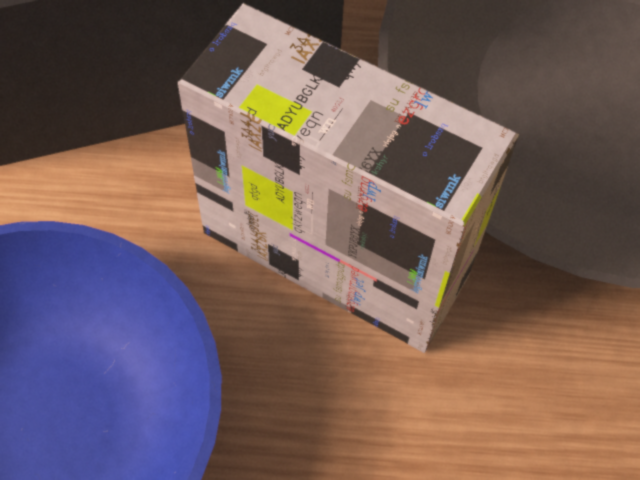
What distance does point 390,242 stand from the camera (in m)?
0.243

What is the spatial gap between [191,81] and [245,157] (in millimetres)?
25

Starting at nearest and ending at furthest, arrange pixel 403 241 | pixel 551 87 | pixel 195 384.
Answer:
pixel 403 241, pixel 195 384, pixel 551 87

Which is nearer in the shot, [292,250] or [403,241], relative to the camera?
[403,241]

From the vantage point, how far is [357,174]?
0.225m

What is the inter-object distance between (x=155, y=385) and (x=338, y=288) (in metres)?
0.059

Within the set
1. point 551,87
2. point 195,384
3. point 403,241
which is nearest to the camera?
point 403,241

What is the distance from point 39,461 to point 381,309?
0.339 ft

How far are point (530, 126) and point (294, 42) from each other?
4.36 inches

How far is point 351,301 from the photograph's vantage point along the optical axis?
0.933 ft

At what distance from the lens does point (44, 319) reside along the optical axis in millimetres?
282

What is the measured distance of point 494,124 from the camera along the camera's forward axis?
0.231 metres

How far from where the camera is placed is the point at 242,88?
23.5cm

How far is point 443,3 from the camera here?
332 mm

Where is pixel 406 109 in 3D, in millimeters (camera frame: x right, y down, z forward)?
(21, -31, 233)

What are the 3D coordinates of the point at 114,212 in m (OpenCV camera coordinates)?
(-0.065, -0.009, 0.307)

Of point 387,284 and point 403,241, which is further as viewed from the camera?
point 387,284

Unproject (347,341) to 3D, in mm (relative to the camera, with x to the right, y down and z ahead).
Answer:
(8, 30, 288)

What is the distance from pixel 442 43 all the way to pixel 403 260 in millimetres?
110

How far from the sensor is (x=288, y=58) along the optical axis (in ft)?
0.786

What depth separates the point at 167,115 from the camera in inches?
12.48

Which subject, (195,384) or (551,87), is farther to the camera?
(551,87)

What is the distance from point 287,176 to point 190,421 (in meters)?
0.071
